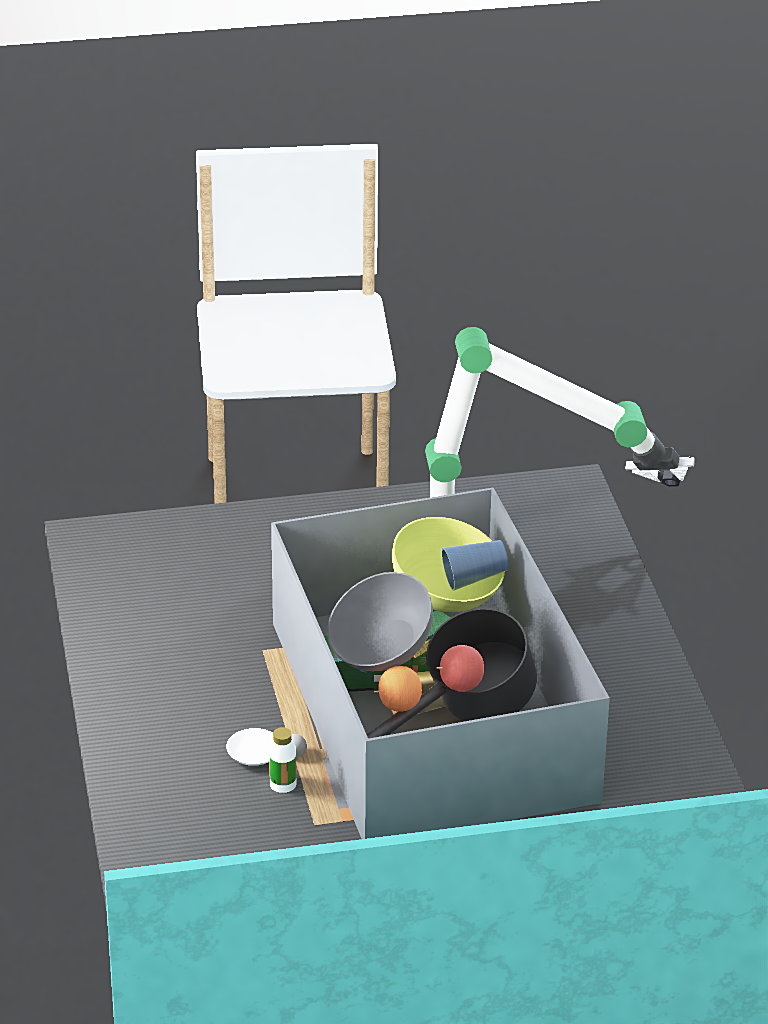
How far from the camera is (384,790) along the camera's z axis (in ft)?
14.35

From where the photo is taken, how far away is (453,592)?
15.724 ft

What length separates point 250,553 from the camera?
5.07 m

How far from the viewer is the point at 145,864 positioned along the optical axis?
4395 mm

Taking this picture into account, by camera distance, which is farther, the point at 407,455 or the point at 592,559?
the point at 407,455

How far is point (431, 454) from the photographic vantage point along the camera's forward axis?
4973 mm

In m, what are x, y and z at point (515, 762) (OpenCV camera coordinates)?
(0.209, 0.398, 4.420)

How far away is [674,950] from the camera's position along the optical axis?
4377 millimetres

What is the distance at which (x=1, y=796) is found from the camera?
586.0cm

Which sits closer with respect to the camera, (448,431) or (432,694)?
(432,694)

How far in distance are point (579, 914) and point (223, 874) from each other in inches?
22.71

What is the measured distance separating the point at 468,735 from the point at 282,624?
22.59 inches

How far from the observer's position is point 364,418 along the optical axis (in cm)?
685.0

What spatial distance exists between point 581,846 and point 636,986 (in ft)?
1.09

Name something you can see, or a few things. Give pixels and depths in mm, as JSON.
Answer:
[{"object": "cup", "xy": [473, 562], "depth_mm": 4703}, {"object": "pot", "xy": [500, 669], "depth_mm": 4646}]

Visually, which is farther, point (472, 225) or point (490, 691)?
point (472, 225)

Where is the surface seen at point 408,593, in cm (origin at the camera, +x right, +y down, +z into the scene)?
(4.0, 13.5, 459.9)

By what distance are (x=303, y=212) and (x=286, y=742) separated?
2289 millimetres
